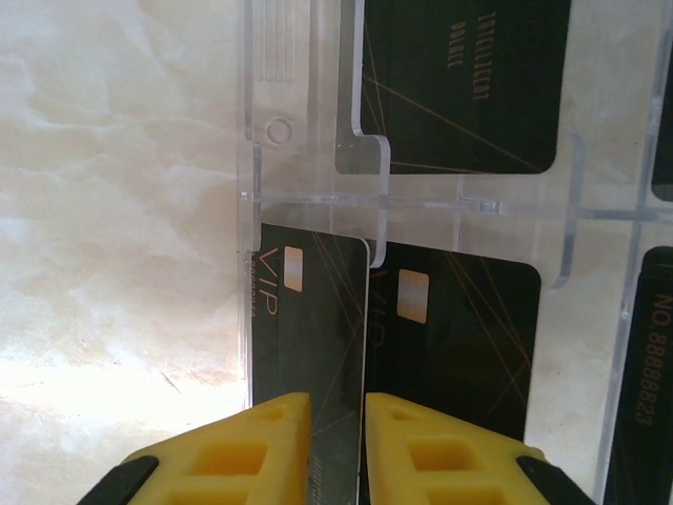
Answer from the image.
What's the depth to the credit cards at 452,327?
8.4 cm.
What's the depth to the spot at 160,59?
11.7 cm.
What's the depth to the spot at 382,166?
9.5 cm.
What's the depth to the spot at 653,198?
7.3 cm.
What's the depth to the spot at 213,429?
7.3 cm.
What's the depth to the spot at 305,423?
8.1 cm.
